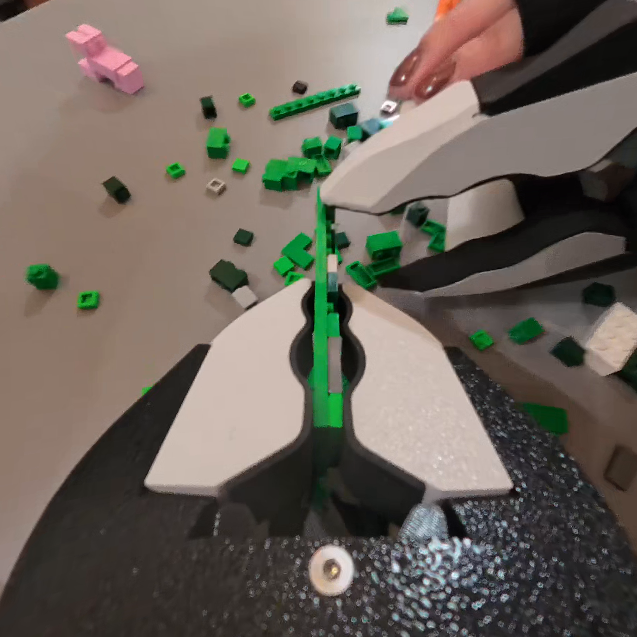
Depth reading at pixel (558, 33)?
3.6 inches
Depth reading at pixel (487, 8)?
3.9 inches
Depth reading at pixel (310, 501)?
5.7 inches
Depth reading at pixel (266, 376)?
3.4 inches
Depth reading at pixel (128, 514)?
2.4 inches
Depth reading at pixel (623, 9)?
3.0 inches
